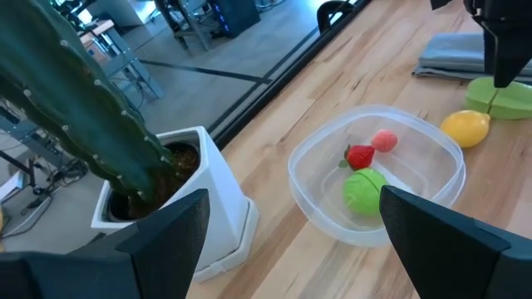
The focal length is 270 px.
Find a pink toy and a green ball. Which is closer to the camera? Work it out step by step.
Pink toy: at (385, 138), depth ≈ 35.1 cm
Green ball: at (364, 183), depth ≈ 29.1 cm
Compare the depths: 29.1 < 35.1
Answer: green ball
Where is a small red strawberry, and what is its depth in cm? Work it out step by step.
Location: (359, 154)
Edge pixels: (344, 153), (371, 160)
Span in the image = sqrt((371 - 344)^2 + (160 - 153)^2) = 28 px
Physical span ≈ 3.5 cm
Distance from the camera = focal length * physical span / span in the image = 270 * 3.5 / 28 = 33.8 cm
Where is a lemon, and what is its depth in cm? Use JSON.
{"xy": [466, 124], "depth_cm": 30.6}
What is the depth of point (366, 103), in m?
0.446
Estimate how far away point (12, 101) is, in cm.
18.1
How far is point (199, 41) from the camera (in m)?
4.027
